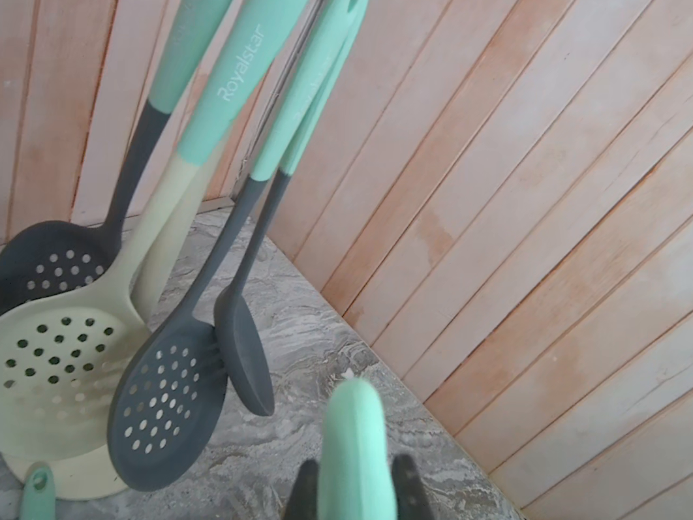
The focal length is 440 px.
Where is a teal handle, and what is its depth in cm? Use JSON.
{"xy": [277, 0], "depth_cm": 17.8}
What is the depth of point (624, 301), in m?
0.543
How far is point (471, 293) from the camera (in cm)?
63.1
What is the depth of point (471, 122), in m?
0.582
